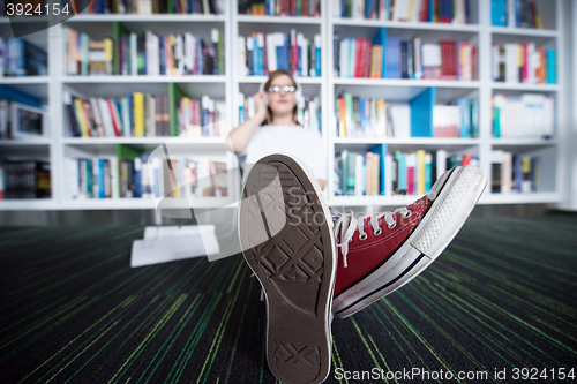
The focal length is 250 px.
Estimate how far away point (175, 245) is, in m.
1.063
